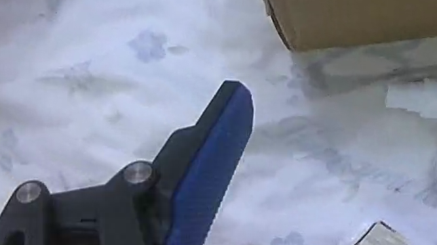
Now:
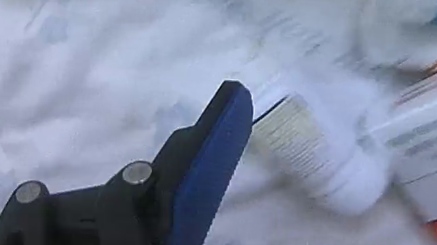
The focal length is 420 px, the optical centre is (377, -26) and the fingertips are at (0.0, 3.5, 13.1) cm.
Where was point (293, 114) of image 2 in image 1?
[384, 233]
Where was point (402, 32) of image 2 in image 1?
out of view
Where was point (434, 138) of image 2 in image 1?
out of view
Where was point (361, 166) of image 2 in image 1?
out of view
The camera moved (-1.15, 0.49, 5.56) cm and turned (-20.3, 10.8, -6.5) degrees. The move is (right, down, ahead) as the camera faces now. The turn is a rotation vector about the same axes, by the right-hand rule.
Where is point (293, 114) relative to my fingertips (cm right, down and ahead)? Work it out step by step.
Match in image 1: (384, 233)
Lens distortion: too large to triangulate
Depth by eye ≈ 13.6 cm
Right of the camera ≈ -2.9 cm
Down from the camera ≈ 4.8 cm
From the fingertips = (right, down, depth) - fingertips = (-2.9, 4.8, 13.6) - (0.0, 3.5, 13.1) = (-2.9, 1.3, 0.5) cm
Between the fingers? maybe
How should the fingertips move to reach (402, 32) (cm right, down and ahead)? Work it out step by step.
Match in image 1: out of view, so can't triangulate
Depth by eye ≈ 15.8 cm
Right of the camera = (x - centre x) · depth / focal length = (402 - 377) · 15.8 / 420 = 0.9 cm
Down from the camera = (y - centre y) · depth / focal length = (32 - (-26)) · 15.8 / 420 = 2.2 cm
From the fingertips = (right, down, depth) - fingertips = (0.9, 2.2, 15.8) - (0.0, 3.5, 13.1) = (0.9, -1.3, 2.7) cm
Between the fingers? no
